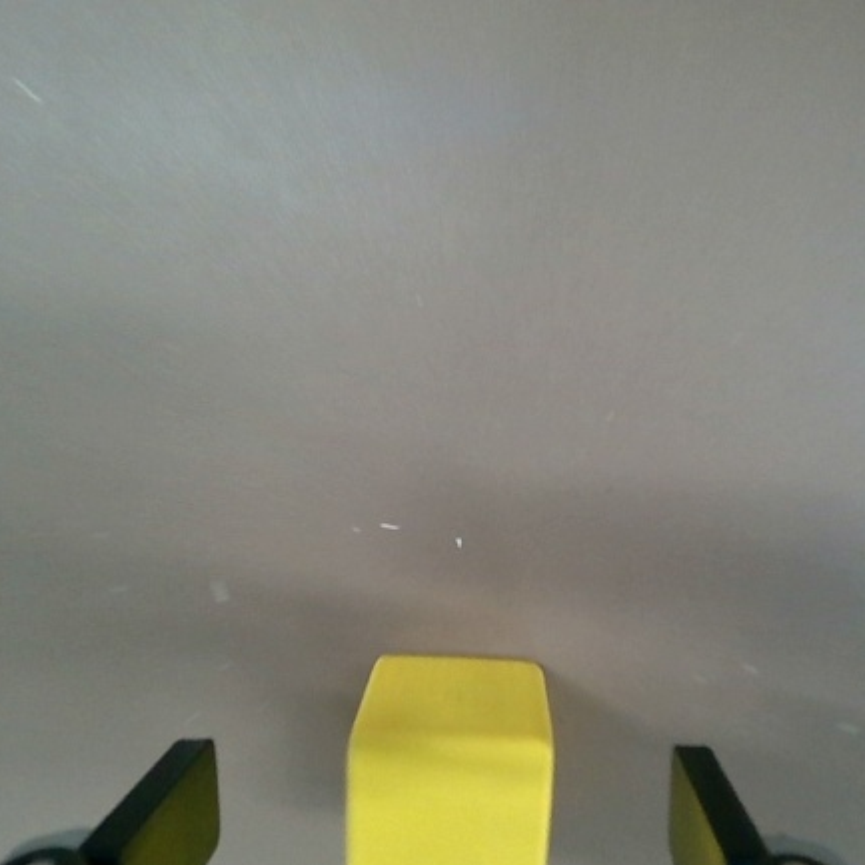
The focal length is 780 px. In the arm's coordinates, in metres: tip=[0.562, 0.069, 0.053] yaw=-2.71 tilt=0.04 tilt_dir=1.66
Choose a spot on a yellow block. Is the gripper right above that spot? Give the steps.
Yellow block: pixel (450, 754)
Spot straight below the gripper: (459, 703)
Gap right in the image ~ -0.002 m
Gap up in the image ~ -0.007 m
Image right, in the arm's axes = (cos(yaw), sin(yaw)) = (cos(-2.71), sin(-2.71)) = (-0.908, -0.418)
Image up, in the arm's axes = (-sin(yaw), cos(yaw)) = (0.418, -0.908)
Move = gap right * image right + gap up * image up = -0.002 * (-0.908, -0.418) + (-0.007) * (0.418, -0.908) = (-0.001, 0.007) m
New position = tip + move = (0.562, 0.069) + (-0.001, 0.007) = (0.561, 0.076) m
Distance to move = sqrt((-0.001)**2 + 0.007**2) = 0.007 m
Lined up (within 0.02 m)? 0.007 < 0.02, so yes
